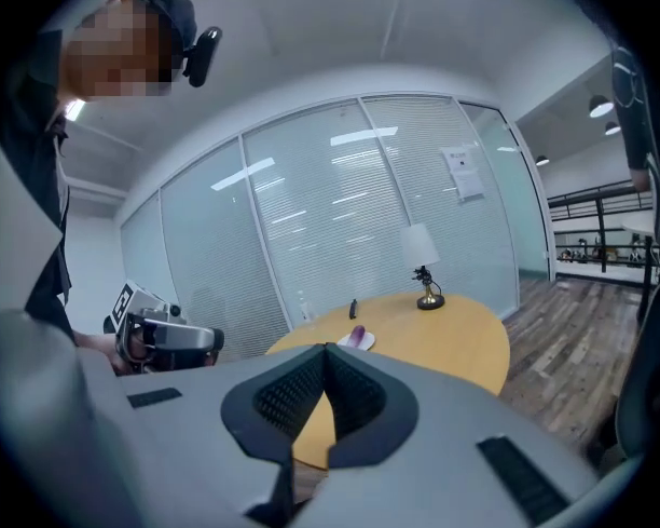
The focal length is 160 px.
Input: Do you see a small lamp anywhere? Write 1 for yes and 0 for no.
Output: 1
Input: i need the depth for the eggplant
No need to be exact.
Output: 23 in
